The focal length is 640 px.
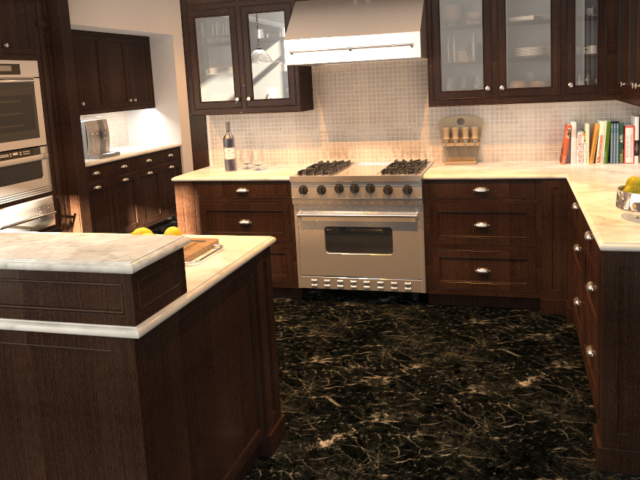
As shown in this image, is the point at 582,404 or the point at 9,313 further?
the point at 582,404

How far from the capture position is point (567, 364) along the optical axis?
136 inches

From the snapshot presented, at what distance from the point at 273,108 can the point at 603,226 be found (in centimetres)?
274

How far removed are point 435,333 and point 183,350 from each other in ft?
7.16

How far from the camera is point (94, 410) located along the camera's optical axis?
194 centimetres

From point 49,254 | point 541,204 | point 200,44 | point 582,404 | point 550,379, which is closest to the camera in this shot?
point 49,254

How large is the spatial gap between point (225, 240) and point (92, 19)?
162 inches

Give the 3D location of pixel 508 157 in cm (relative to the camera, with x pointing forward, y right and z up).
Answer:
(459, 137, 60)

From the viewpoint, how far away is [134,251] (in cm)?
189

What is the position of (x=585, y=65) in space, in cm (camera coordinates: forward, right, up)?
(402, 172, 112)

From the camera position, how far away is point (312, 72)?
15.9ft

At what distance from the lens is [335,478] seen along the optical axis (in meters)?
2.65

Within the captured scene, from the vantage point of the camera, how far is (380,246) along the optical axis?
441 cm

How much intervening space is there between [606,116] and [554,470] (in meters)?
2.68

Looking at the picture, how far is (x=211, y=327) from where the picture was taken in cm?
230

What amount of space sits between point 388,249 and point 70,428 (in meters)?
2.73

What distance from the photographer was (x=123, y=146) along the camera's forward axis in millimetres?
7530

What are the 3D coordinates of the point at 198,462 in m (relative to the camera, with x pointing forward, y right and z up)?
(2.25, -0.41, -0.74)

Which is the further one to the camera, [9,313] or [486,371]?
[486,371]

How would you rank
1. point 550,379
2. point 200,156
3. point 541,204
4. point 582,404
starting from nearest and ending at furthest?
point 582,404 < point 550,379 < point 541,204 < point 200,156

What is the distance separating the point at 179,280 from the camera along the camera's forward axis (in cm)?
204

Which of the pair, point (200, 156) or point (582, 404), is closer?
point (582, 404)

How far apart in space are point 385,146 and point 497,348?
1.81 metres
